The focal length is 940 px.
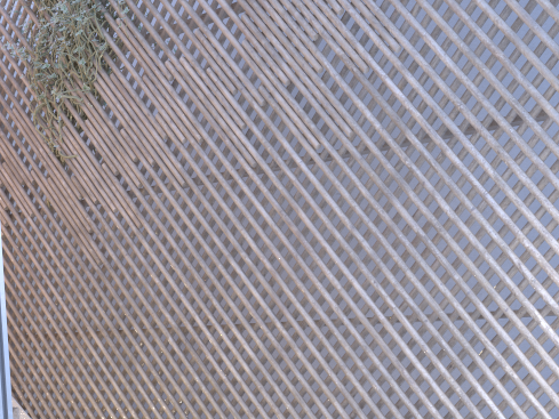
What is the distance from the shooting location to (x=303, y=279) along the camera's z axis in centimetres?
511

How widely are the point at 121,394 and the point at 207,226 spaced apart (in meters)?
1.19

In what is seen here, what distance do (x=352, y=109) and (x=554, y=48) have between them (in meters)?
1.05

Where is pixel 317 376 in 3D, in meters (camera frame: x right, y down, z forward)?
(0.19, 0.79, 4.90)

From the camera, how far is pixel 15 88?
269 inches

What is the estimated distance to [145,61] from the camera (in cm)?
600

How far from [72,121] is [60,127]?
0.10 meters

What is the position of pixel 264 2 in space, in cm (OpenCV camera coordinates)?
(-7, -91, 542)

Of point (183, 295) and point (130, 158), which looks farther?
point (130, 158)

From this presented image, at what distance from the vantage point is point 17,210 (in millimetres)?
6867

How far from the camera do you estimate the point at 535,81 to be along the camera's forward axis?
4419 mm

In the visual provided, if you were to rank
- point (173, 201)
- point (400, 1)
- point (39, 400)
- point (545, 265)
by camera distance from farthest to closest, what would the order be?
1. point (39, 400)
2. point (173, 201)
3. point (400, 1)
4. point (545, 265)

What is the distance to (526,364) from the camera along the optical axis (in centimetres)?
414

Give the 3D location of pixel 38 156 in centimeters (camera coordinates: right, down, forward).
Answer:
(-152, -29, 662)

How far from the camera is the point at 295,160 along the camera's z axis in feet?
17.0

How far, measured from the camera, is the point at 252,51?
5444 millimetres

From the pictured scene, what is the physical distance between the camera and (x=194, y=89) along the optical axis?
5.70 m

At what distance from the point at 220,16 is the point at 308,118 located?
2.88 feet

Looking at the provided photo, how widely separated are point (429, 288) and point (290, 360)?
127 cm

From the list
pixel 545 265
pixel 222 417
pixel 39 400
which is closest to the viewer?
pixel 545 265

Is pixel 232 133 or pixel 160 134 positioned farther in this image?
pixel 160 134

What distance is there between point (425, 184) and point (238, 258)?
2888 millimetres

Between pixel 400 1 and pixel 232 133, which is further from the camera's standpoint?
pixel 232 133
